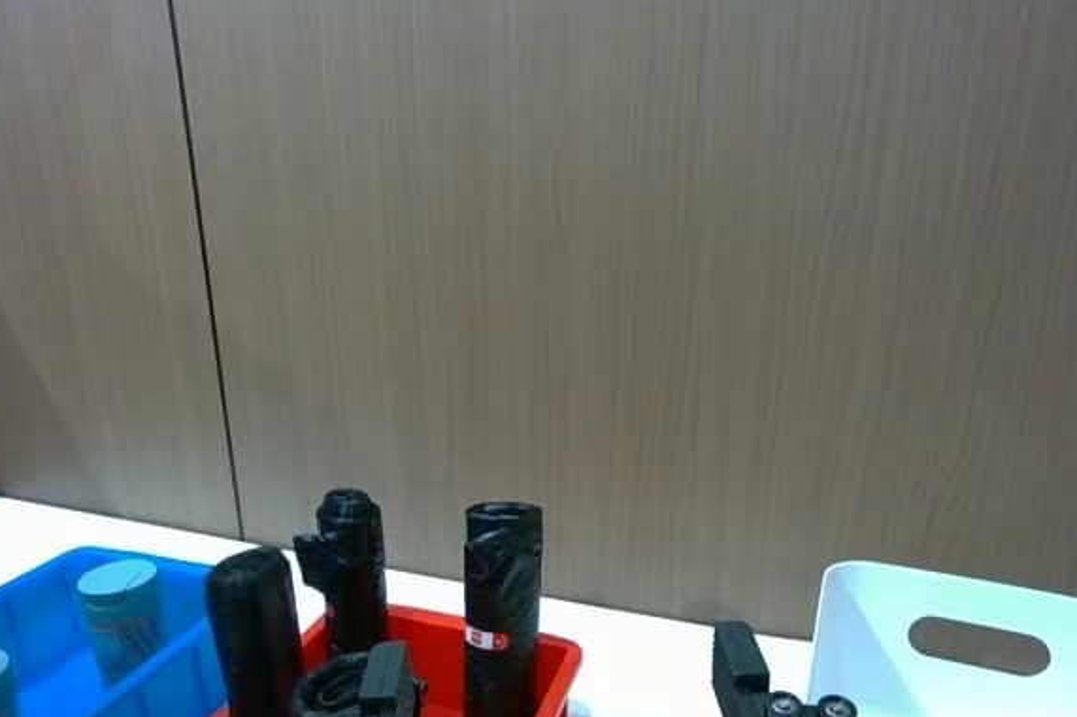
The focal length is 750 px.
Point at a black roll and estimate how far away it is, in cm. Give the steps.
Pixel: (504, 534)
Opposite edges: (466, 636), (536, 636)
Span in pixels = 536 - 466 = 70 px
Physical span ≈ 4.1 cm
Distance = focal length × physical span / span in pixels = 750 × 4.1 / 70 = 43.9 cm
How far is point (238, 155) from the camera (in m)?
0.622
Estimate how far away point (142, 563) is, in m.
0.525
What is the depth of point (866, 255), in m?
0.495
